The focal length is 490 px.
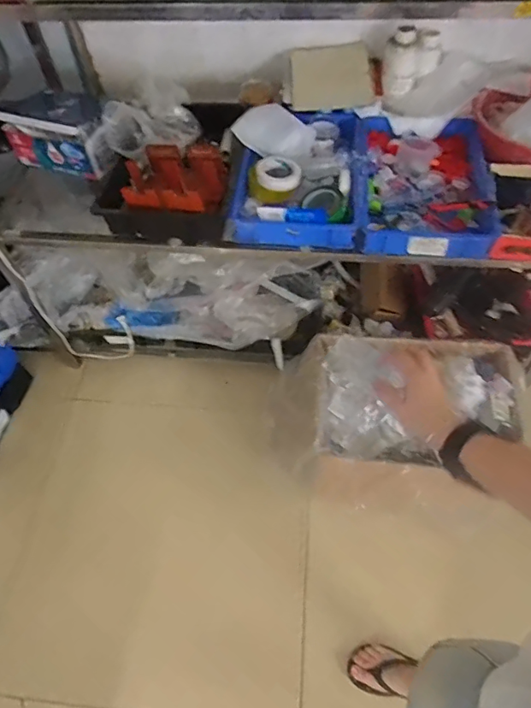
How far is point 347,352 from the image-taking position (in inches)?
51.69

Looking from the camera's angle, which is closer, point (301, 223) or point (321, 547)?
point (301, 223)

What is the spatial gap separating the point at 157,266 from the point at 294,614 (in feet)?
3.27

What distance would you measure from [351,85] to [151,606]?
1.37m

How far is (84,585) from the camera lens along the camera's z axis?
1258 mm

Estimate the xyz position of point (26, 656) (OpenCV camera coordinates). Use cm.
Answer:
(-56.6, 71.2, 119.4)

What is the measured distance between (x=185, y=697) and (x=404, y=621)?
0.55 metres

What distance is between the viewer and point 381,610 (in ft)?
4.24

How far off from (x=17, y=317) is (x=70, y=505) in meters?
0.57

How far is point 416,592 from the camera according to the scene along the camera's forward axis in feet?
4.20

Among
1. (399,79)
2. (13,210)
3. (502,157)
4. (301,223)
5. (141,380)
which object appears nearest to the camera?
(301,223)

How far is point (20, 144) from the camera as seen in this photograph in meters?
1.19

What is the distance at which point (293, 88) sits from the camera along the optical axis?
1.24 meters

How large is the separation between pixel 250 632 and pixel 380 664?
0.32 meters

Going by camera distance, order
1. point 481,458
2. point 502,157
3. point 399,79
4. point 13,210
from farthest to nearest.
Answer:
point 13,210
point 399,79
point 502,157
point 481,458

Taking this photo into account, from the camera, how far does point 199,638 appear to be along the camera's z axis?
124.8 centimetres

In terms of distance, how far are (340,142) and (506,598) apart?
3.748 feet

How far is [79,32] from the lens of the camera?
4.166 ft

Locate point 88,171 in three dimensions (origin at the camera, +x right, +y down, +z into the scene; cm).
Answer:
(-45.1, -46.5, 121.4)

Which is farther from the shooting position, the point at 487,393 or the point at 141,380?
the point at 141,380

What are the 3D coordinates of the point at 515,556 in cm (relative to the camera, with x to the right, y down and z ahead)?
(57.9, 46.7, 119.5)

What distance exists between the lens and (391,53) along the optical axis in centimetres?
120.9
